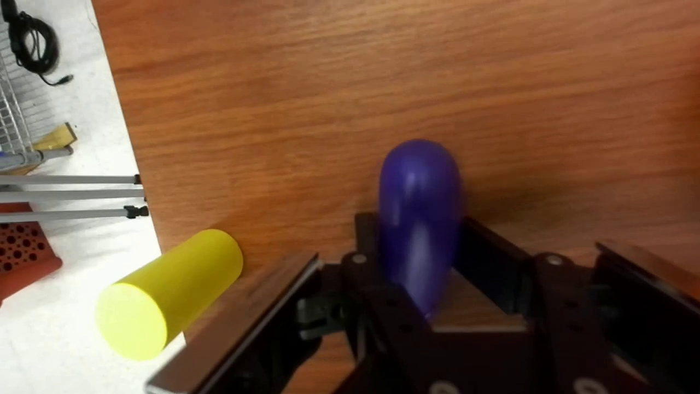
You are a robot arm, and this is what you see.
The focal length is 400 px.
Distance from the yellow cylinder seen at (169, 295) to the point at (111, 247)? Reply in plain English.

As the crow flies, the point at (111, 247) to the yellow cylinder seen at (169, 295) is 1275 mm.

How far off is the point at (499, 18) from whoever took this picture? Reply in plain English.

The distance from the camera to the point at (499, 18) comes out to 155 mm.

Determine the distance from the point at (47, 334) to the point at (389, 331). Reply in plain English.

Between the point at (47, 334) and the point at (389, 331), the distance is 1745 mm.

